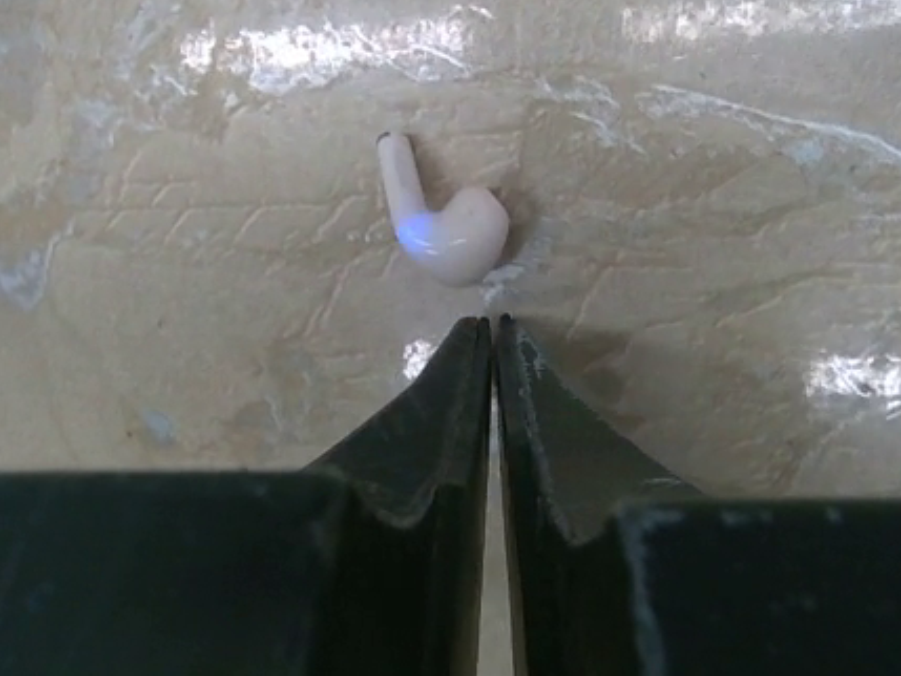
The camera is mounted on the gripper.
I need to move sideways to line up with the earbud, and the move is 0.006 meters to the left.
